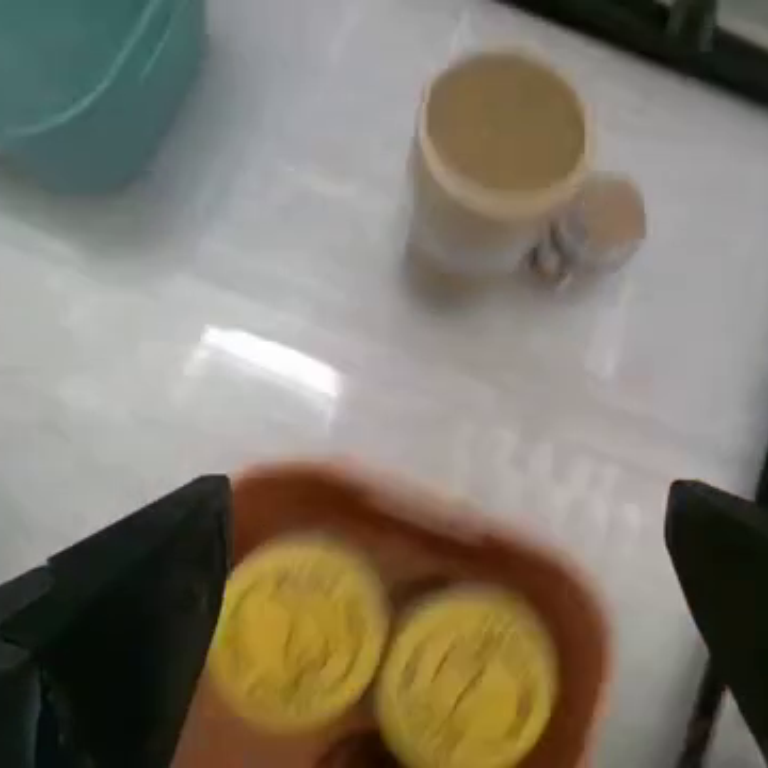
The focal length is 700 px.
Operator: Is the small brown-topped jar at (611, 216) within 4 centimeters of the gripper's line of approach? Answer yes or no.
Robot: no
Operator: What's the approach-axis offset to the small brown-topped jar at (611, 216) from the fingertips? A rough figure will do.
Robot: approx. 19 centimeters
